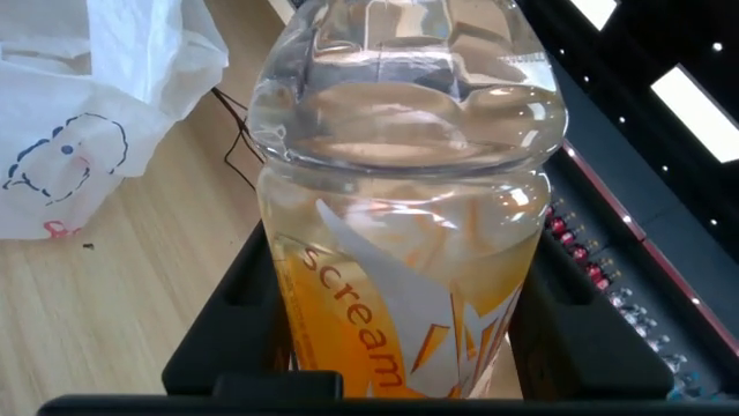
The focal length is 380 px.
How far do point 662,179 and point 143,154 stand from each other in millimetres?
2007

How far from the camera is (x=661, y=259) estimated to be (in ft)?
4.806

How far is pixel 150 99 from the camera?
240mm

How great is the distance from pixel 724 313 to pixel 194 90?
1965 millimetres

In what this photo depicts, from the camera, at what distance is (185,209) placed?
1.088 feet

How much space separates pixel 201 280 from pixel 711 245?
1.964m

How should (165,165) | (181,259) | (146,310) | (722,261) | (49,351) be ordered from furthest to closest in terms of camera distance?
(722,261) > (165,165) > (181,259) > (146,310) > (49,351)

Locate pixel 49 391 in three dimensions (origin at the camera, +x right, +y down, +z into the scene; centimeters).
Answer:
(-14.2, 8.1, 16.5)

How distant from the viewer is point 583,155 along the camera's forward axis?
5.335 feet

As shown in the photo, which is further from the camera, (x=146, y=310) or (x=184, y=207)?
(x=184, y=207)

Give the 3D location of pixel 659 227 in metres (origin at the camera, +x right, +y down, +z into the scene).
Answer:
(1.211, 0.073, 1.521)

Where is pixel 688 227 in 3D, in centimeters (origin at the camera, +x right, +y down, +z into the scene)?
(133.7, 7.3, 152.6)

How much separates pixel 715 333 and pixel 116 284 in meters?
1.977

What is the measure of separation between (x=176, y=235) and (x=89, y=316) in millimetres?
107

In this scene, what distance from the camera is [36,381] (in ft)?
0.533

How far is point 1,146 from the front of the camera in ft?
0.522

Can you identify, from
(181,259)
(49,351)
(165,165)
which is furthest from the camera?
(165,165)

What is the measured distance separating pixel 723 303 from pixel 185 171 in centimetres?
193.7

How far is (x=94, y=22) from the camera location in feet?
0.834

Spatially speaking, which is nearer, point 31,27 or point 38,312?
point 38,312

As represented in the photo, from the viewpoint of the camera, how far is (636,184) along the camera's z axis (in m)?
1.585

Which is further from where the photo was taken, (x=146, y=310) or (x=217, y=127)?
(x=217, y=127)

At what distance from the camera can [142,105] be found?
8.96 inches
